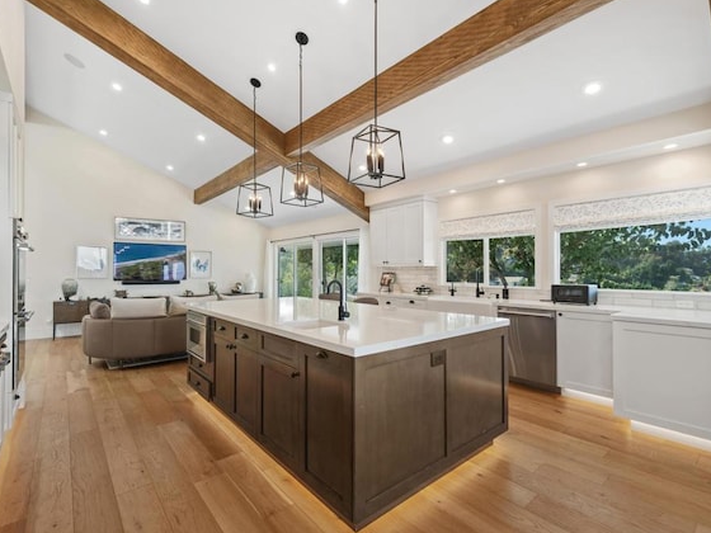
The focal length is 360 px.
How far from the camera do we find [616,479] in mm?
2359

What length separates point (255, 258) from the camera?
384 inches

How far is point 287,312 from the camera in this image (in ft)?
9.95

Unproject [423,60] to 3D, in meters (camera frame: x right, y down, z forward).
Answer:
(0.59, -1.83, 3.20)

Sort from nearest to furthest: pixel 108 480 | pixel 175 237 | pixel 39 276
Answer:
pixel 108 480 < pixel 39 276 < pixel 175 237

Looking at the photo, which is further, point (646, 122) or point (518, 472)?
point (646, 122)

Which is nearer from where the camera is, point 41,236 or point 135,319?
point 135,319

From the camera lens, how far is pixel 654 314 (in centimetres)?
320

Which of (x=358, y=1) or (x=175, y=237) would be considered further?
(x=175, y=237)

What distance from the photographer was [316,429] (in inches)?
78.0

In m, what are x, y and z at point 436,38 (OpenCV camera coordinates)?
(0.68, -1.96, 3.11)

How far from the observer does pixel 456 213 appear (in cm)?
538

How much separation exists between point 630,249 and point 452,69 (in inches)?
107

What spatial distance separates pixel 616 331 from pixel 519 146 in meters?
2.18

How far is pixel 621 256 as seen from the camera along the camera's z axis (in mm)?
3992

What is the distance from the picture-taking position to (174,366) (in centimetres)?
482

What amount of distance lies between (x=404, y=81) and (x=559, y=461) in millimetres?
3299

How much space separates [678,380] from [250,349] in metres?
3.25

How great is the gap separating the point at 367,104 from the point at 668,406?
12.2 ft

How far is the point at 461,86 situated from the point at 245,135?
278 centimetres

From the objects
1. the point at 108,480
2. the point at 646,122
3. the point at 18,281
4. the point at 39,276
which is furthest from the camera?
the point at 39,276

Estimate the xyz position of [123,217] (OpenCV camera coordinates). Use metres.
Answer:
(-5.17, -1.09, 7.65)

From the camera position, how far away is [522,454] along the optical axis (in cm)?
261
